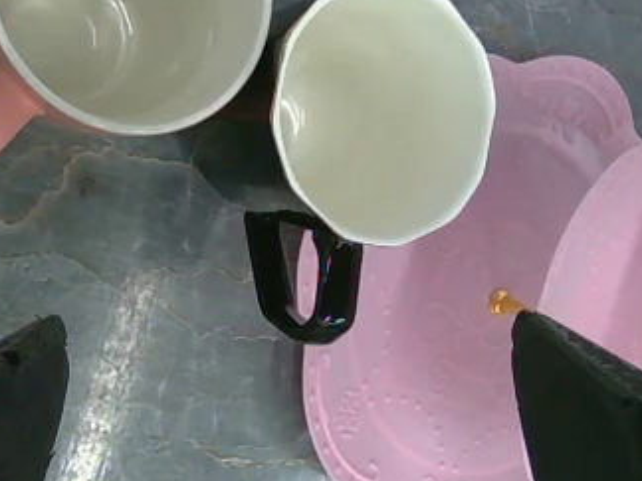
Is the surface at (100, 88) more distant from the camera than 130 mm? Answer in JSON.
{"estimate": true}

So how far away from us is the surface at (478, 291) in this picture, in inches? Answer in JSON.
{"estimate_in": 16.0}

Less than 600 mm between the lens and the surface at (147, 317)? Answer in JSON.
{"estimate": true}

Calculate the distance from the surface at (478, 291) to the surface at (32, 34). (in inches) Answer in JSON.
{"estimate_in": 9.7}

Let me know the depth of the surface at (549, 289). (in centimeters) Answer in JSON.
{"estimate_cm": 26.9}

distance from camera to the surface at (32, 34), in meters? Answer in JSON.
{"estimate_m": 0.288}

